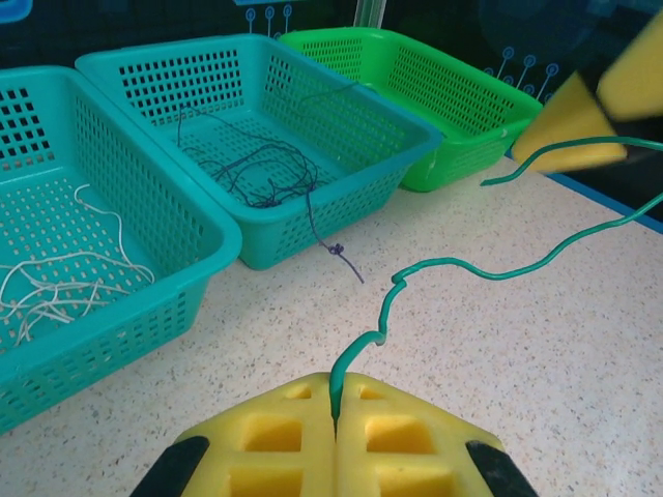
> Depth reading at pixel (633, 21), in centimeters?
Around 52 centimeters.
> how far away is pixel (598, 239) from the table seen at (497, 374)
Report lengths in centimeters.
Around 29 centimeters.
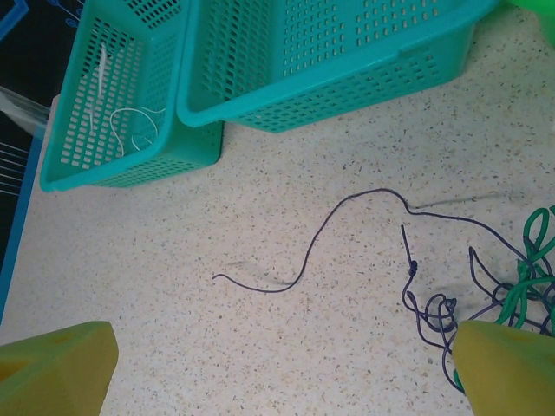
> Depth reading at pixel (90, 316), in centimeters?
Around 48 centimeters.
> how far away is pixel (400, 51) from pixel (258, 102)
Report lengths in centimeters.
Around 10 centimeters.
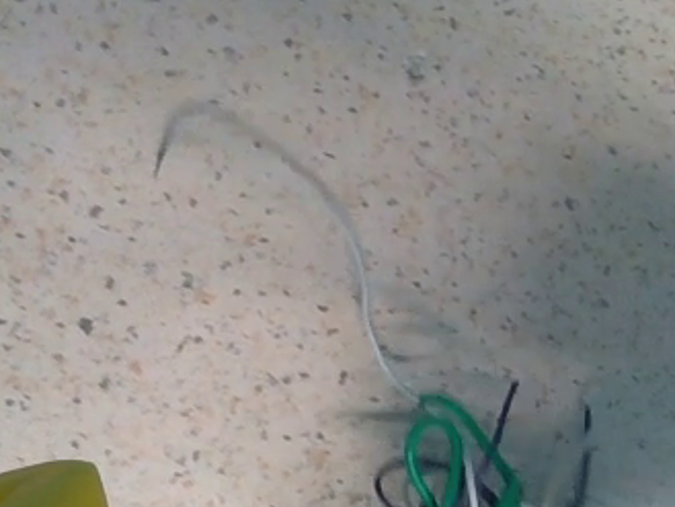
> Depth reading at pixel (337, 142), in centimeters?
Around 23 centimeters.
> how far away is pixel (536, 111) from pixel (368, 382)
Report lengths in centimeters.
Around 10 centimeters.
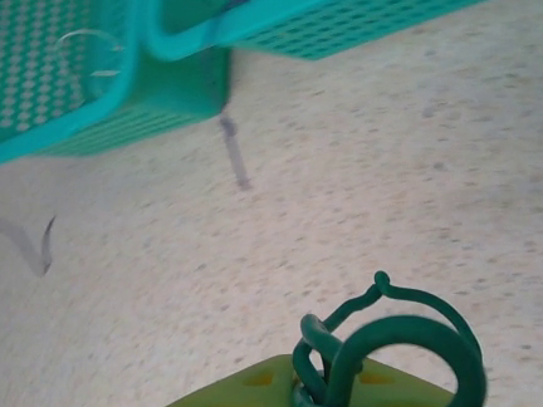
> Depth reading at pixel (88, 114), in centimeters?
Around 30 centimeters.
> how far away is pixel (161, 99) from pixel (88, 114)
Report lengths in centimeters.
Around 5 centimeters.
